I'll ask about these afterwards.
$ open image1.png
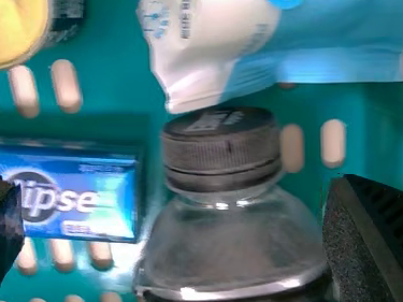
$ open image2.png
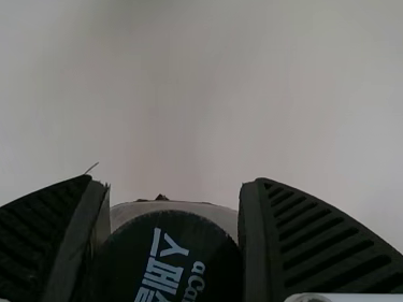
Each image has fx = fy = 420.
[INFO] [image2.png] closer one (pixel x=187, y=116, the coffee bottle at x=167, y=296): The coffee bottle at x=167, y=296
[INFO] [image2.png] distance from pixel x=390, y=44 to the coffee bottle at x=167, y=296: 0.34 metres
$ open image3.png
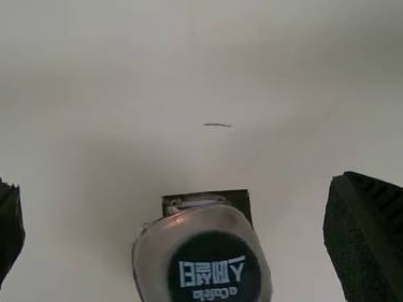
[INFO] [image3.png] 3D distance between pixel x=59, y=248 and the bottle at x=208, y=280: 0.19 metres
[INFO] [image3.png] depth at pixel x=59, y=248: 0.32 metres
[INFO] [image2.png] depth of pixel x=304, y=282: 0.08 metres
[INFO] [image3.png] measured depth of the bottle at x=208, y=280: 0.16 metres
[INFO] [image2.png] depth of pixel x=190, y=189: 0.32 metres
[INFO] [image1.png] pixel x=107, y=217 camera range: 0.16 metres
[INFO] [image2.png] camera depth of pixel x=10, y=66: 0.36 metres
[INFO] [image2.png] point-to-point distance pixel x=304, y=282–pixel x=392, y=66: 0.33 metres
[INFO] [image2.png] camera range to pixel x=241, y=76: 0.35 metres
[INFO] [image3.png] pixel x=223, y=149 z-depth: 0.35 metres
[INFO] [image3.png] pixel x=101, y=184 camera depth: 0.34 metres
